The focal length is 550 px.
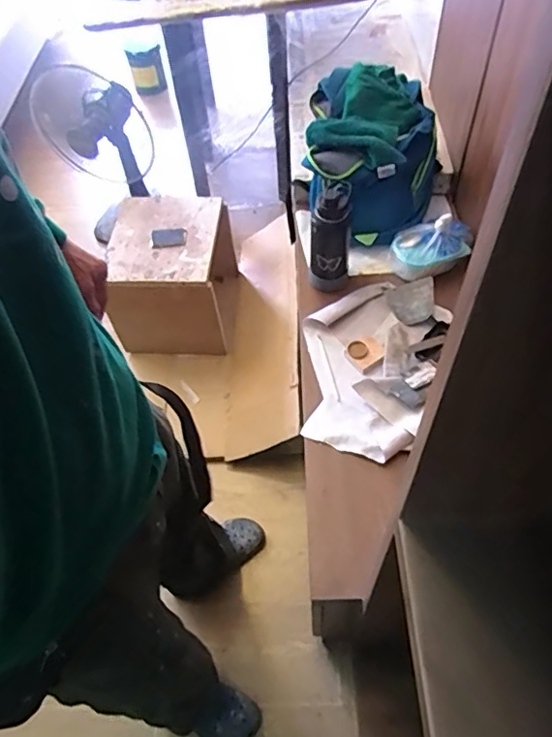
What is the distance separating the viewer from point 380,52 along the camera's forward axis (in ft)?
5.72

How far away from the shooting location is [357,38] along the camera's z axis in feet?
5.81

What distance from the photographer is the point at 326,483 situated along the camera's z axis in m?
1.04

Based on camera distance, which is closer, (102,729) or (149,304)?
(102,729)

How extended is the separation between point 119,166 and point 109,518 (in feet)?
5.13

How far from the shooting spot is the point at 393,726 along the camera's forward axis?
3.400 ft

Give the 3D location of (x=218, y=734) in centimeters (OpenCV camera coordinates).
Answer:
(-11.5, 73.1, 110.3)

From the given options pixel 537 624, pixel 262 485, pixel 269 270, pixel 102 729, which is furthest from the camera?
pixel 269 270

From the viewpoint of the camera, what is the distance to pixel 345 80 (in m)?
1.21

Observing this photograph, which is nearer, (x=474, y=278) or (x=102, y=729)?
(x=474, y=278)

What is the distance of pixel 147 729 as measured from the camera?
115.0cm

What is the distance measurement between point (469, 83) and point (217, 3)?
2.067 ft

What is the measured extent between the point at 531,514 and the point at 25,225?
18.29 inches

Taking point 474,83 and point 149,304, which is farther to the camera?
point 149,304

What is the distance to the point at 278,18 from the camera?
1466mm

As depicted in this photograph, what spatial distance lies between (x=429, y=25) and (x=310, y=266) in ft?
3.09

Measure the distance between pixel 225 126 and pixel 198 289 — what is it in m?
1.10

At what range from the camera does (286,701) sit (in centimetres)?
115.5

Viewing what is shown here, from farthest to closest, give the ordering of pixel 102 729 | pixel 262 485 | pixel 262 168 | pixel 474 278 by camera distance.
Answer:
pixel 262 168, pixel 262 485, pixel 102 729, pixel 474 278

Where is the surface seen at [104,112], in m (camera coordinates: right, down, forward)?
(-0.501, -0.743, 1.607)

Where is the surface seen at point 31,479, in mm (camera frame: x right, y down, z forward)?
(-144, 65, 325)

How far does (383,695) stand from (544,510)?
77.7 cm

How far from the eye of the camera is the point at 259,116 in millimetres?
2129
